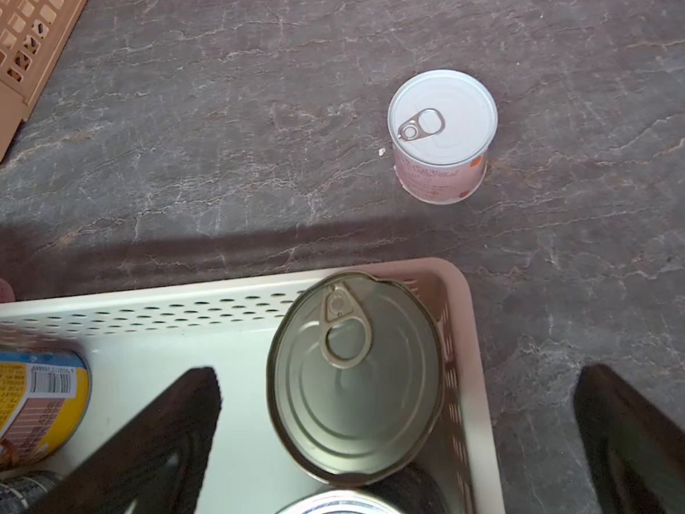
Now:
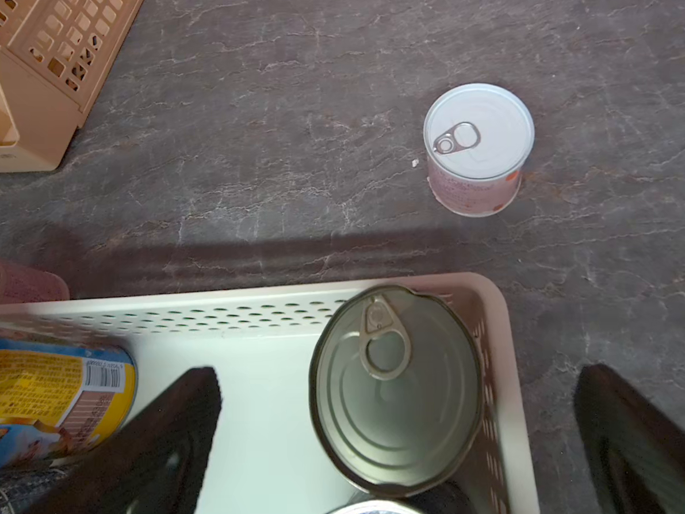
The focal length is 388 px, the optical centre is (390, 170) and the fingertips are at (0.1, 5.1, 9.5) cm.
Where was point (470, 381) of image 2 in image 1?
[431, 365]
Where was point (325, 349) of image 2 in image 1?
[284, 340]
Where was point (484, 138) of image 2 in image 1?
[448, 124]
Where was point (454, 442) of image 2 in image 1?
[415, 426]
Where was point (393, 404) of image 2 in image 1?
[354, 393]
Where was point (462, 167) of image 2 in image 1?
[427, 153]
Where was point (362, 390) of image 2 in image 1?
[322, 380]
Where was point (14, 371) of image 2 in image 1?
out of view
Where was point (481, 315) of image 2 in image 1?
[445, 301]
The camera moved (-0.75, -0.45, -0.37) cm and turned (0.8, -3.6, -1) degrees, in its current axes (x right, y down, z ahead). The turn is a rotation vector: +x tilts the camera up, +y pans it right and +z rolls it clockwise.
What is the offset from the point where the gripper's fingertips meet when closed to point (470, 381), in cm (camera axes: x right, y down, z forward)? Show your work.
Match in image 1: (431, 365)
Lens distortion: small
With the camera's turn undone = (431, 365) rotated by (-0.8, 3.6, 1) degrees = (453, 374)
Shift in x = 453 − 470 = -17 px
Pixels from centre = 453 − 390 = 63 px
Depth = (focal length × move right − pixels from centre × move ahead) / shift = (388 × (-0.75) − 63 × (-0.37)) / (-17) = (-291 − (-23.31)) / (-17) = -267.69 / (-17) = 15.7 cm
Right of the camera ≈ 3.3 cm
Down from the camera ≈ 8.0 cm
From the fingertips = (right, down, depth) − fingertips = (3.3, 8.0, 15.7) − (0.1, 5.1, 9.5) = (3.2, 2.9, 6.2) cm
Is that point where the fingertips would close? no
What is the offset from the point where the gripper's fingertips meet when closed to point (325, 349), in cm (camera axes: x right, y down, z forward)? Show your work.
Match in image 1: (284, 340)
Lens distortion: small
With the camera's turn undone = (284, 340) rotated by (-0.8, 3.6, 1) degrees = (306, 342)
Shift in x = 306 − 325 = -19 px
Pixels from centre = 306 − 390 = -84 px
Depth = (focal length × move right − pixels from centre × move ahead) / shift = (388 × (-0.75) − (-84) × (-0.37)) / (-19) = (-291 − 31.08) / (-19) = -322.08 / (-19) = 17.0 cm
Right of the camera ≈ -2.8 cm
Down from the camera ≈ 7.3 cm
From the fingertips = (right, down, depth) − fingertips = (-2.8, 7.3, 17.0) − (0.1, 5.1, 9.5) = (-2.9, 2.2, 7.5) cm
Is that point where the fingertips would close? no
